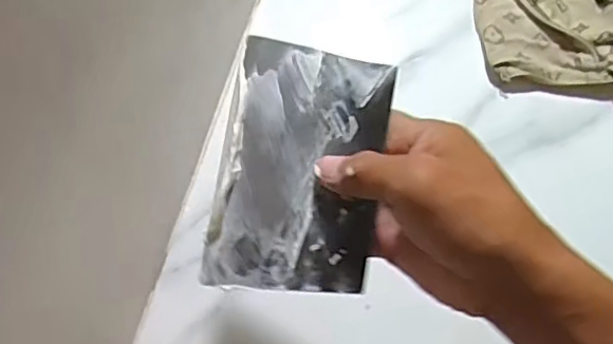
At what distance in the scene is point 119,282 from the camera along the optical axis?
17.35 inches

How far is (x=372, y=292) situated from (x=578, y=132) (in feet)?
0.694

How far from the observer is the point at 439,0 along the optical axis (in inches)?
21.58

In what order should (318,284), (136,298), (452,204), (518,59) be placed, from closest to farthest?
(452,204) → (318,284) → (136,298) → (518,59)

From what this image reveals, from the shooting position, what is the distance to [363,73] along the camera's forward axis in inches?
13.21

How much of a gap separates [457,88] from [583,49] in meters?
0.106

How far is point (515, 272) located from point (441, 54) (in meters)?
0.309

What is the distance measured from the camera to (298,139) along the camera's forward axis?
342 millimetres

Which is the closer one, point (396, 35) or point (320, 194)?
point (320, 194)

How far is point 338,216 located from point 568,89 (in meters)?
0.290

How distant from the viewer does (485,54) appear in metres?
0.523

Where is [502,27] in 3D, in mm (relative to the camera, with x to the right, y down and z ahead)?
(166, -122, 523)

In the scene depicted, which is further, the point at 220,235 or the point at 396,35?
the point at 396,35

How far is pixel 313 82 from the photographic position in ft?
1.126

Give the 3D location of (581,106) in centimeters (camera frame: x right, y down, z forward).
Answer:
(22.4, -5.4, 50.5)

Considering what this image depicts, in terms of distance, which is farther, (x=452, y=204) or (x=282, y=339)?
(x=282, y=339)

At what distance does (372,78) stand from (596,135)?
0.258 meters

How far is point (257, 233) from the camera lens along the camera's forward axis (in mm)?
342

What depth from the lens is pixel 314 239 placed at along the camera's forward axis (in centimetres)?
33.3

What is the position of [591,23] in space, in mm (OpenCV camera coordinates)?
(242, -126, 527)

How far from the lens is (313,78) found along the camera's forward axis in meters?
0.344

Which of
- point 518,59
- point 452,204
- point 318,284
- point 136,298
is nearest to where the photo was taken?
point 452,204

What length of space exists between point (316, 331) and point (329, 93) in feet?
0.688
